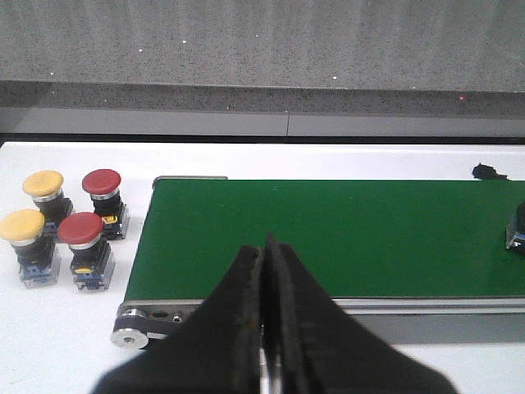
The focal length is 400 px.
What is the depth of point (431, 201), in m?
0.419
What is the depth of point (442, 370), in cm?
35.5
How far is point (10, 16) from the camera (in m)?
0.714
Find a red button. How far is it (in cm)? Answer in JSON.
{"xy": [101, 182], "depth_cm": 41.4}
